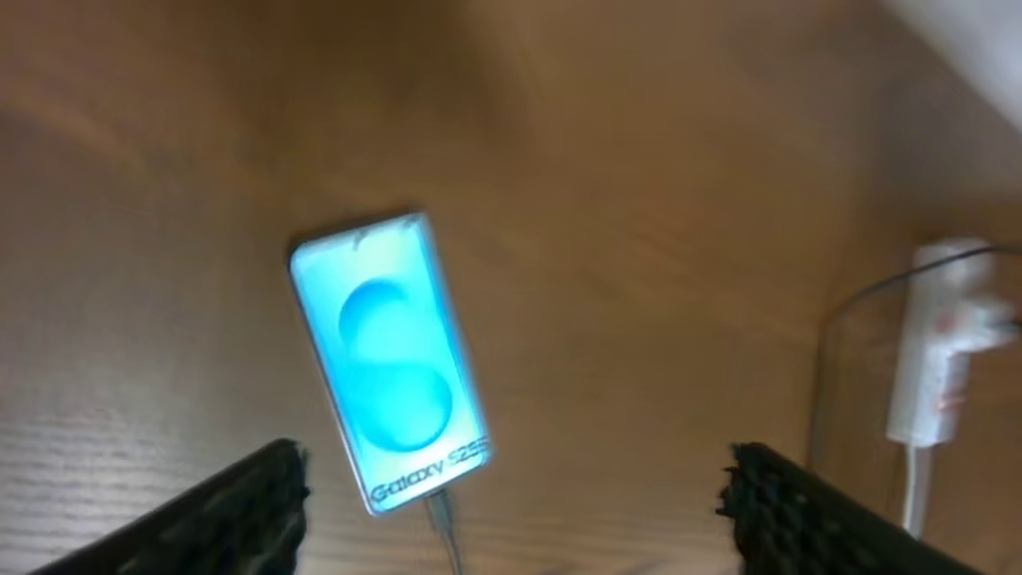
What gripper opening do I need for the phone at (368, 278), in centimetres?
7.4 cm

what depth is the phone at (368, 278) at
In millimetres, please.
262 mm

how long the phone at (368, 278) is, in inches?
5.8 in

